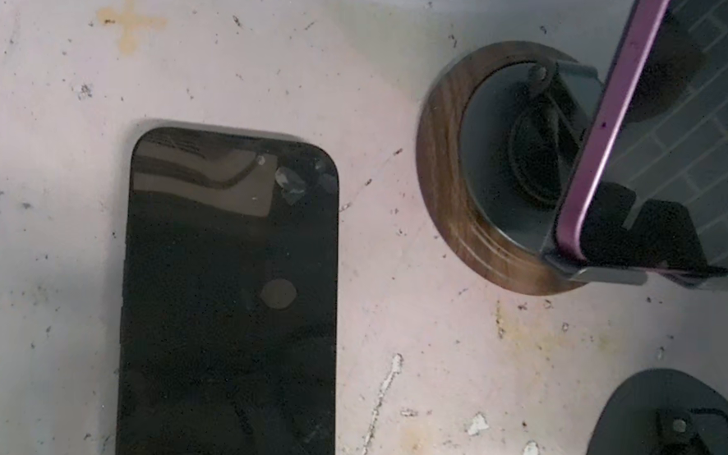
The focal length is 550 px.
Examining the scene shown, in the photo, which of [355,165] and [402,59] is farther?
[402,59]

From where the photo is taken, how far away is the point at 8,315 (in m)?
0.15

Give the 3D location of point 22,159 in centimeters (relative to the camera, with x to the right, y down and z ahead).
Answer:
(-11.3, -2.2, 16.9)

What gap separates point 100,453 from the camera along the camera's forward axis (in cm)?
15.4

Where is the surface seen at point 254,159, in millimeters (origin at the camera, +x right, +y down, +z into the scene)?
(-39, -21, 193)

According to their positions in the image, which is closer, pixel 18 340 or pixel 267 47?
pixel 18 340

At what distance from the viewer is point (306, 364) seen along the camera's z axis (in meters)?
0.18

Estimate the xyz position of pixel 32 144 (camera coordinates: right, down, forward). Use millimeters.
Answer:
(-111, -27, 172)

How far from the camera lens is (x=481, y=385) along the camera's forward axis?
0.22m

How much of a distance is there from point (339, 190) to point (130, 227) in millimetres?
74

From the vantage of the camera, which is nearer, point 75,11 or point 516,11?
point 75,11

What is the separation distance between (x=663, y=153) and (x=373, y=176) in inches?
3.40

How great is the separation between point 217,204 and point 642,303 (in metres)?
0.18

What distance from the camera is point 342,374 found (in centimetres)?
19.7

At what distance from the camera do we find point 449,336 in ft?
0.71

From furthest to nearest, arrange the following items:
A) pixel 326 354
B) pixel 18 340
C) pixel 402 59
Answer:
pixel 402 59 → pixel 326 354 → pixel 18 340

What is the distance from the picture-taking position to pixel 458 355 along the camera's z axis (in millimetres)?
217

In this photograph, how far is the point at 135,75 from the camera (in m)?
0.19

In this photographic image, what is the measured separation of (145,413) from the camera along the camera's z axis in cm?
15.7

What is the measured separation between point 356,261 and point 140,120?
0.09 metres

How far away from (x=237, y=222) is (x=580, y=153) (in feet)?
0.33

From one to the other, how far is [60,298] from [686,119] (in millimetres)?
184

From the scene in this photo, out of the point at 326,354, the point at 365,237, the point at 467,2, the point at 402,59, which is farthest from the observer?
the point at 467,2
